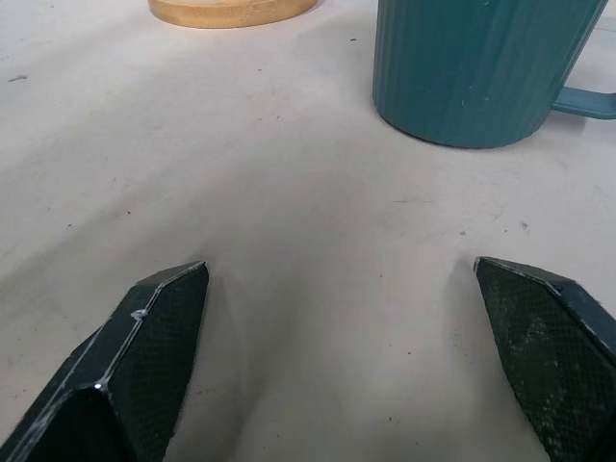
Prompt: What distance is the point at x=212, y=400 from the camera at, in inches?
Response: Approx. 3.3 inches

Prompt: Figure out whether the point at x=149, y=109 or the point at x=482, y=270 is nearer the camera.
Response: The point at x=482, y=270

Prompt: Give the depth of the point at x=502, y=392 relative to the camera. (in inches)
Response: Approx. 3.3 inches

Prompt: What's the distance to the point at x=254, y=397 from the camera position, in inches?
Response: Approx. 3.4 inches

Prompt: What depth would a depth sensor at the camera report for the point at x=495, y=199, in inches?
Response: Approx. 4.9 inches

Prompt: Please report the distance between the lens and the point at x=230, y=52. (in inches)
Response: Approx. 7.7 inches

